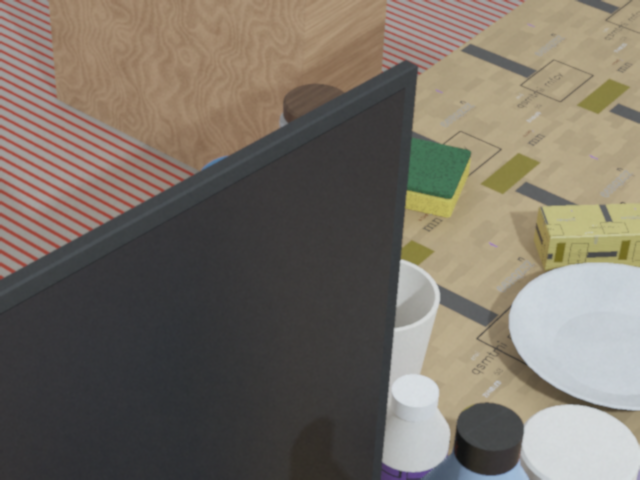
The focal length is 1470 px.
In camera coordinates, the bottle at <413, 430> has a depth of 94.2 centimetres.
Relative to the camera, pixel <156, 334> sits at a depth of 63.5 centimetres.
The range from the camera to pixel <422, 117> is 141.3 centimetres.
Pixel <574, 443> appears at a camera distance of 89.9 centimetres.
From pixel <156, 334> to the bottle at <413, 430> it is 34.3 centimetres.
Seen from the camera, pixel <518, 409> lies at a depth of 110.2 centimetres.
